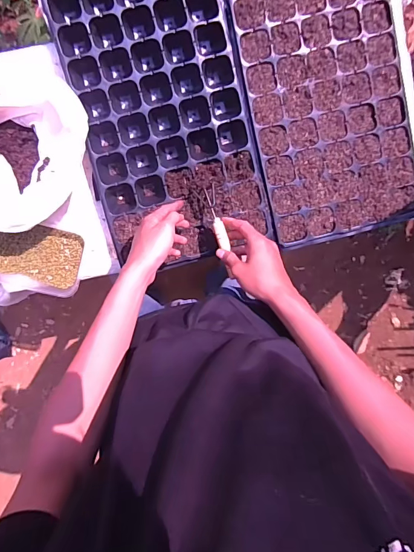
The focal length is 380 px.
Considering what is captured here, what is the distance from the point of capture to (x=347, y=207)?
0.673 m

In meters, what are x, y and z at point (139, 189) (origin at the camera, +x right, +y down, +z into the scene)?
(-0.120, -0.156, 0.643)

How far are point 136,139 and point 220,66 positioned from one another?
0.188m

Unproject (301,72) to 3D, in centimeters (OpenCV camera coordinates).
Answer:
(15.6, -34.0, 59.7)

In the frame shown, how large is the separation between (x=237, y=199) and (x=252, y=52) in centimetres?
24.2

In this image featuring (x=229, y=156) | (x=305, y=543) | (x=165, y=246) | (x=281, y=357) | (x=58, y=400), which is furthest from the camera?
(x=229, y=156)

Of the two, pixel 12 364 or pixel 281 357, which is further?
pixel 12 364

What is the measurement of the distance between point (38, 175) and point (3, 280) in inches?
8.14

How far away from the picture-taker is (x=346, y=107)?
626 millimetres

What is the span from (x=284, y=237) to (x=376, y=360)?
1326 millimetres

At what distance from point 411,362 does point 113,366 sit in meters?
1.694

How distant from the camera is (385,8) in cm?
59.0

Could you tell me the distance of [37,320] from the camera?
1.443m

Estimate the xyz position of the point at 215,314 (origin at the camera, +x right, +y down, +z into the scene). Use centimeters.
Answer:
(0.9, 4.7, 52.1)

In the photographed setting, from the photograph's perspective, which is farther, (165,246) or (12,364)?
(12,364)

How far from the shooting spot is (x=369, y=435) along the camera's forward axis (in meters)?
0.444

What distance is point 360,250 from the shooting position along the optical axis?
1.562 metres

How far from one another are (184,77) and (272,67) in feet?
0.482

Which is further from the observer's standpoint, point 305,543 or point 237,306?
point 237,306

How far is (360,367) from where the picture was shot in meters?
0.471

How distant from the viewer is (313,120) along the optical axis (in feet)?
2.047

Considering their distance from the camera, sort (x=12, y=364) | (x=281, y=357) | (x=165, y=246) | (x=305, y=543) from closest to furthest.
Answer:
(x=305, y=543), (x=281, y=357), (x=165, y=246), (x=12, y=364)

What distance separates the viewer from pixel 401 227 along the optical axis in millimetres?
1537
